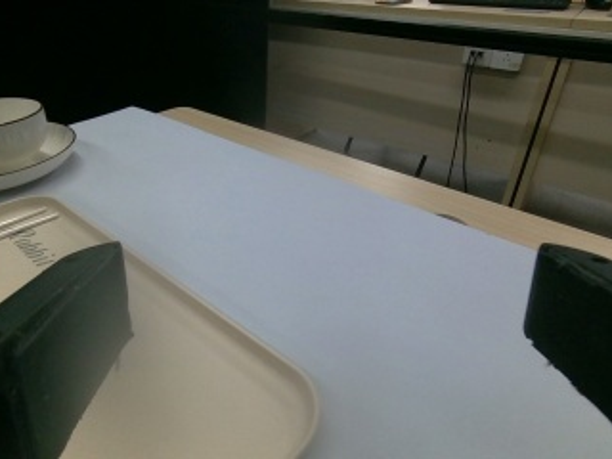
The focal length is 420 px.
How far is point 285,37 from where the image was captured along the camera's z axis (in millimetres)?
1691

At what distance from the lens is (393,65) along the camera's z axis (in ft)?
4.92

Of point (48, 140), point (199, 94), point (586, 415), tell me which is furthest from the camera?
point (199, 94)

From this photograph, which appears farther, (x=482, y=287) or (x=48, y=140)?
(x=48, y=140)

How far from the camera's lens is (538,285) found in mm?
87

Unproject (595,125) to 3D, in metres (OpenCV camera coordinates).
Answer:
(0.857, -0.309, 1.260)

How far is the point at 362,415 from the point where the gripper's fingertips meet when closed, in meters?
0.16

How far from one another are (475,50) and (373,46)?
363 mm

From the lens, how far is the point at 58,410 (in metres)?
0.06

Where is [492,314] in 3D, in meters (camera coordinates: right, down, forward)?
(0.133, 0.061, 0.303)

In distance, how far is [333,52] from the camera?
160.6 cm

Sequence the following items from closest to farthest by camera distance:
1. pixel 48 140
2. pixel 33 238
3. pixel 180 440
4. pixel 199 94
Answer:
pixel 180 440
pixel 33 238
pixel 48 140
pixel 199 94

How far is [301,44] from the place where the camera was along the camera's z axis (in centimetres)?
167.3

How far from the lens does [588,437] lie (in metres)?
0.23

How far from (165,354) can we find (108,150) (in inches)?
14.79

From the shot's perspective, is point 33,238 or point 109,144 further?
point 109,144

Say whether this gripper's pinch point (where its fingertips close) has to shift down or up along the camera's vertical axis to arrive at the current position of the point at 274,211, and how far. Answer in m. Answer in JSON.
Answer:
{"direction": "up", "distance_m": 0.025}

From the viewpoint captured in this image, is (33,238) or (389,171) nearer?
(33,238)

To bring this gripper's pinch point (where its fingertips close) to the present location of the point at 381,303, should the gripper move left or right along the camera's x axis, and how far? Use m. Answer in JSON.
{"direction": "right", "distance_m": 0.051}

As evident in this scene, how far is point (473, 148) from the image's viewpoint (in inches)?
58.46

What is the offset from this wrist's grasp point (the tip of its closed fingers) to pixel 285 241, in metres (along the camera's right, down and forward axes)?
(-0.022, 0.005, 0.260)

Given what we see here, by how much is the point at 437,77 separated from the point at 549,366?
134.9 cm

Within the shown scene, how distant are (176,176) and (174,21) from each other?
2.690 ft

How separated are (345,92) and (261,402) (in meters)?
1.57

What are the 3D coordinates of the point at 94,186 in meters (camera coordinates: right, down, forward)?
(-0.236, -0.048, 0.453)

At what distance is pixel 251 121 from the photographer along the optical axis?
1.52m

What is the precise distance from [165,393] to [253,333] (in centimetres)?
6.2
